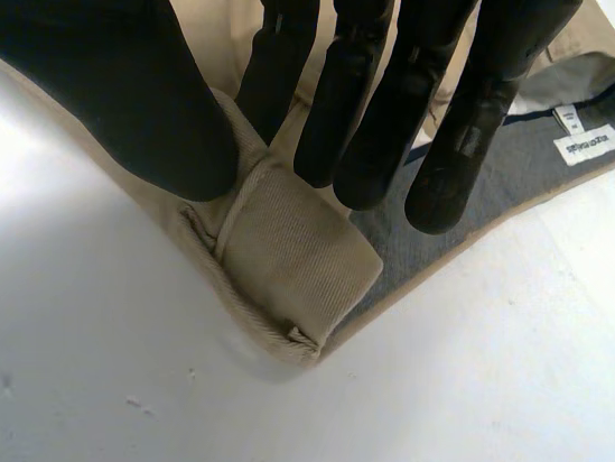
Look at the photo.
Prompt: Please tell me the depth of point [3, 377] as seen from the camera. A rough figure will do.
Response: 131 mm.

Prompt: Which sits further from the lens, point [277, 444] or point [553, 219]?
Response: Point [553, 219].

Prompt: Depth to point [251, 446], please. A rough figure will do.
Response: 147 mm.

